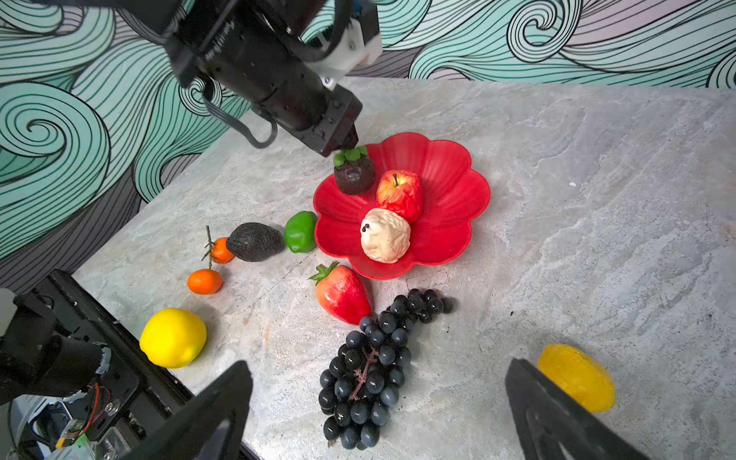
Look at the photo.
<question>If a visual-servo error is the cream lumpy fruit near x=384, y=227's pixel position minus the avocado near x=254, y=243's, does the x part of that error point left or right?</question>
<answer>right</answer>
<question>If the gripper slid straight sideways into the dark round fruit near x=331, y=428, which side of the dark round fruit near x=331, y=428, as the camera sees it, would not take the hit, right or left?</question>
<answer>left</answer>
<question>Cropping away the upper part of the picture bit by bit, which of the strawberry near x=341, y=291 or the dark round fruit near x=331, y=428 is the last to remain?</question>
<answer>the dark round fruit</answer>
<question>After rotating the frame by 180°, which direction from the avocado, right or left, would you look to find the cream lumpy fruit near x=384, y=227?</question>
<answer>left</answer>
<question>Using a heat-style depth colormap where near is light and far is dark, would the dark round fruit near x=331, y=428 or the avocado be the lighter patch? Answer the dark round fruit near x=331, y=428 or the avocado.</question>
<answer>the dark round fruit</answer>
